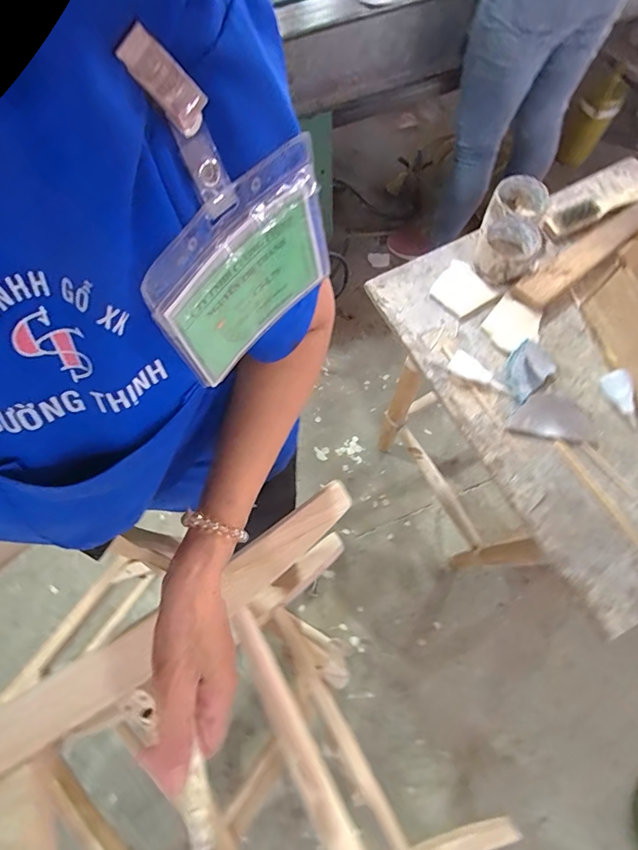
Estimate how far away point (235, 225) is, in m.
0.172
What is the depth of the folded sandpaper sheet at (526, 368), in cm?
61.3
